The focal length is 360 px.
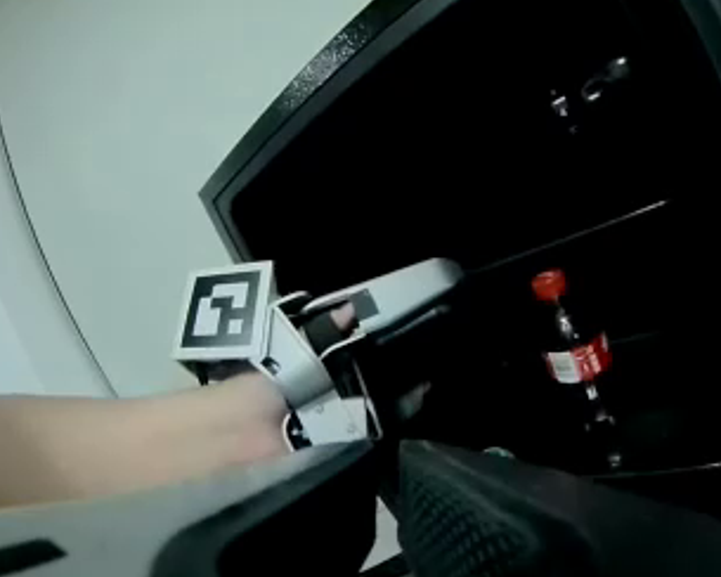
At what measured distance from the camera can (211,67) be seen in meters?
0.86

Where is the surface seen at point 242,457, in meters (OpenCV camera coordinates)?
(-0.074, 0.104, 0.209)

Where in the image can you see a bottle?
[568,332]

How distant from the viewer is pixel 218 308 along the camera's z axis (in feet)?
0.76

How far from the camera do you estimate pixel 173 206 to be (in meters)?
0.90

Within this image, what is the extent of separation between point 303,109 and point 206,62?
88.7 centimetres

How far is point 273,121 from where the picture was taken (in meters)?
0.25

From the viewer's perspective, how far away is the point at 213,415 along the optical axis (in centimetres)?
20.9

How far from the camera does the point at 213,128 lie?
883mm

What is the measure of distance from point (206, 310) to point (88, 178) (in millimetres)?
971

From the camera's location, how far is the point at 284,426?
22.0 centimetres

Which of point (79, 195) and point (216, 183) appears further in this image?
point (79, 195)

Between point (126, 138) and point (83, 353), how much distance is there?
62.5 centimetres

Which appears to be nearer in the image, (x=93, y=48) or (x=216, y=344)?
(x=216, y=344)

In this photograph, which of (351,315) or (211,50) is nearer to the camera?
(351,315)

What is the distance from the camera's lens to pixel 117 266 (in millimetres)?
906

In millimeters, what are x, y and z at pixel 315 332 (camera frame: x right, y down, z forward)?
(-30, 29, 235)

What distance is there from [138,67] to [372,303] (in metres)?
1.08
